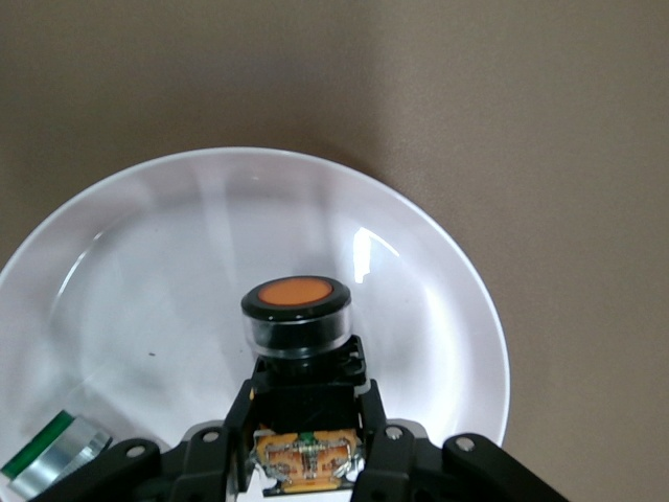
From the camera's point of view, which is nearer: the white plate at pixel (460, 283) or the orange switch at pixel (295, 315)?
1: the orange switch 2: the white plate
=> 1
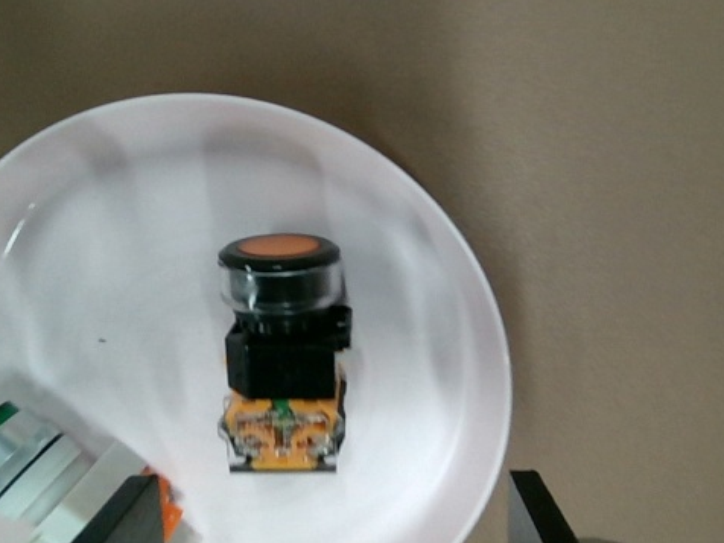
From the camera's point of view, which is nearer: the orange switch at pixel (283, 342) or the white plate at pixel (400, 358)?
1: the orange switch 2: the white plate
=> 1
